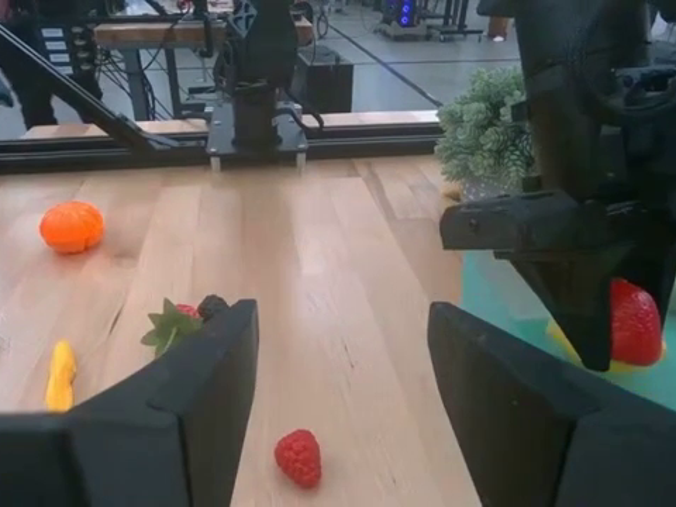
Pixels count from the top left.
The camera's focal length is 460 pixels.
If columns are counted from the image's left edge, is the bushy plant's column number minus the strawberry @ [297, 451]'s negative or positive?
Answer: positive
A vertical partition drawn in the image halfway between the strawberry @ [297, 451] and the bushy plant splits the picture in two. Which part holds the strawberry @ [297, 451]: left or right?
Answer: left
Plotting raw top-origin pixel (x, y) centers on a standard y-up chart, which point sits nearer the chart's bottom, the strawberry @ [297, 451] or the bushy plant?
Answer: the bushy plant
